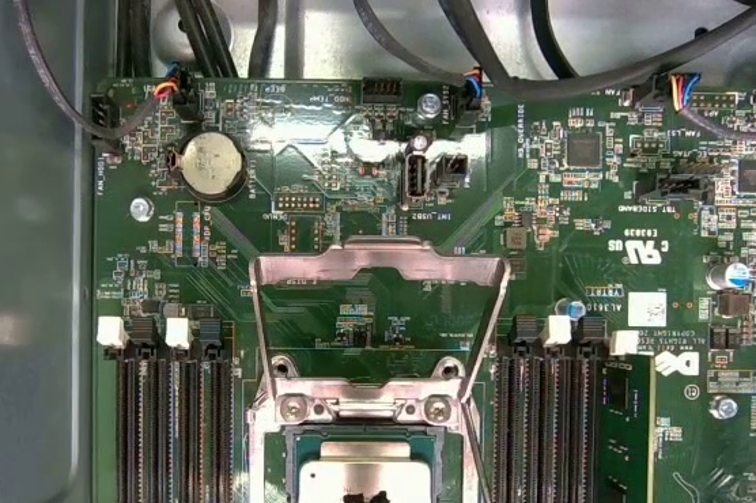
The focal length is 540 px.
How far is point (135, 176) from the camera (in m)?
0.177
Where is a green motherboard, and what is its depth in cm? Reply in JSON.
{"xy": [623, 396], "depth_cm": 15.9}
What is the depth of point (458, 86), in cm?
17.1
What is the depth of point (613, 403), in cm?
16.4
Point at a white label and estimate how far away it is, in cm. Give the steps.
Pixel: (647, 307)
Opposite edges: (628, 309), (666, 309)
Apparent size = 666 - 628 = 38 px
Actual size ≈ 1.3 cm
Distance from the camera = focal length * actual size / apparent size = 540 * 1.3 / 38 = 18.5 cm
